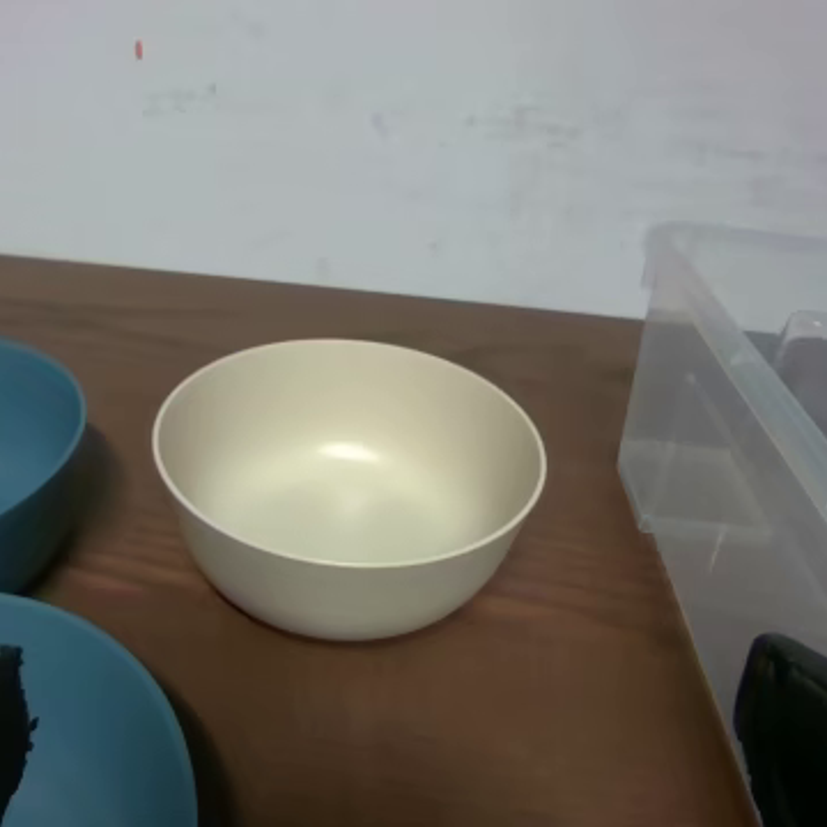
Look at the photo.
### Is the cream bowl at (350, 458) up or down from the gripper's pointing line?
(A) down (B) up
(A)

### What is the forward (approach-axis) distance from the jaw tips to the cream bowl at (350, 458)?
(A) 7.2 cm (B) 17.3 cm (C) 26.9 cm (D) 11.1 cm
(C)

